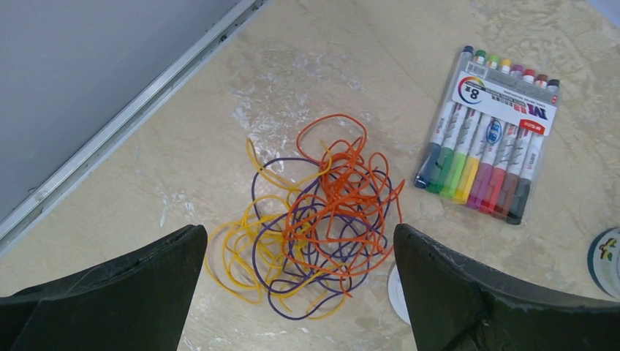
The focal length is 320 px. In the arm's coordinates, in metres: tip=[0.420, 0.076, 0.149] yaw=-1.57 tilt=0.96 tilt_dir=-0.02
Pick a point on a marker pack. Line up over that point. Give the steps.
Marker pack: at (479, 170)
Going straight down, the gripper lands at: (300, 226)
Offset right in the image ~ 0.156 m
Offset up in the image ~ 0.050 m
Image right, in the arm's axes = (cos(yaw), sin(yaw)) = (cos(-1.57), sin(-1.57)) = (0.001, -1.000)
Image up, in the arm's axes = (-sin(yaw), cos(yaw)) = (1.000, 0.001)
Move = offset right * image right + offset up * image up = 0.156 * (0.001, -1.000) + 0.050 * (1.000, 0.001) = (0.050, -0.156) m
Target = tip + move = (0.420, 0.076) + (0.050, -0.156) = (0.470, -0.080) m
Distance to move = sqrt(0.050**2 + (-0.156)**2) = 0.164 m
Already lined up (within 0.02 m)? 0.164 >= 0.02, so no
